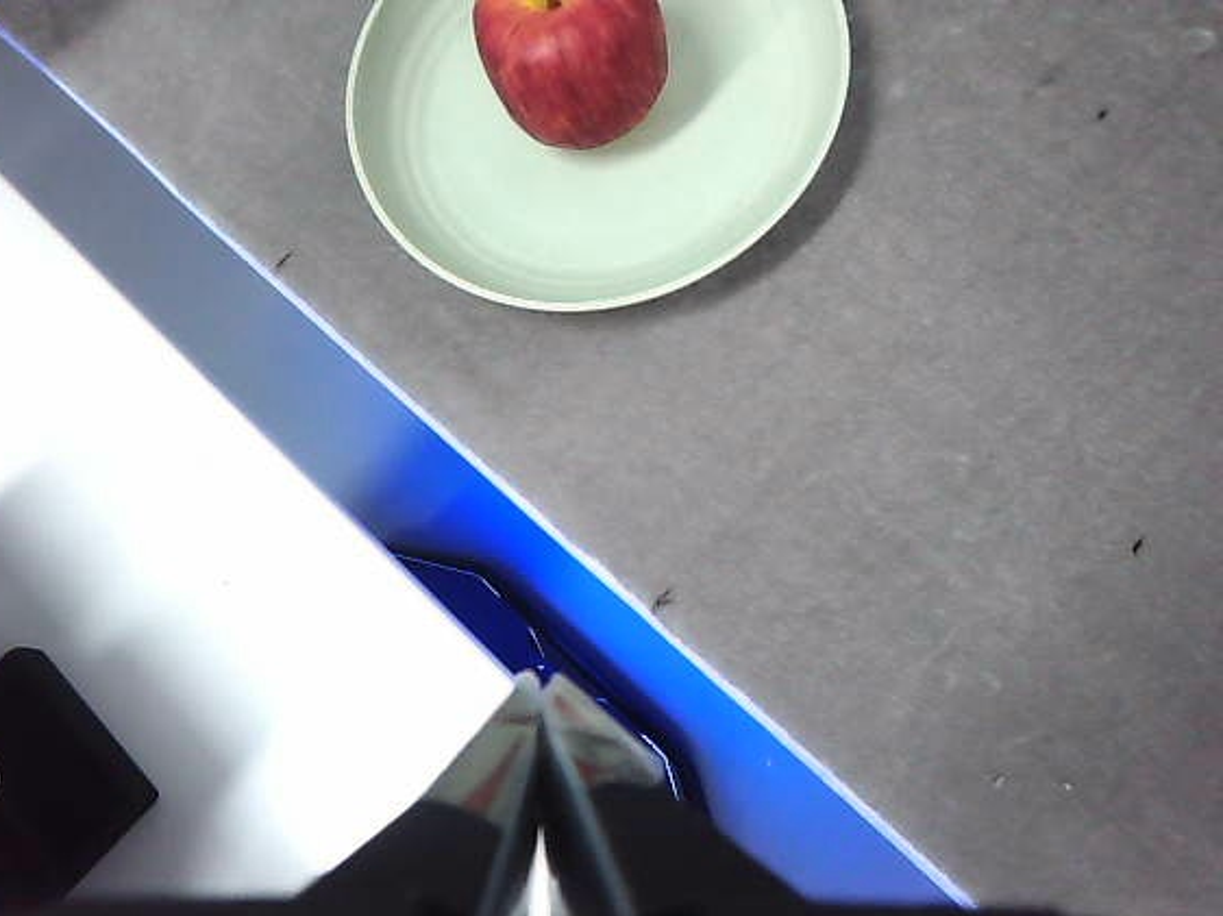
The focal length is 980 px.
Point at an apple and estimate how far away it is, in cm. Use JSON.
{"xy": [577, 66], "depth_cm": 35.3}
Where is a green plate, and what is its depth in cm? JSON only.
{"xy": [534, 227], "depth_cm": 40.4}
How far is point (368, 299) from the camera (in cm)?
41.6
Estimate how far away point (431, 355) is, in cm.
40.6
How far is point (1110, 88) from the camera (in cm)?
37.6
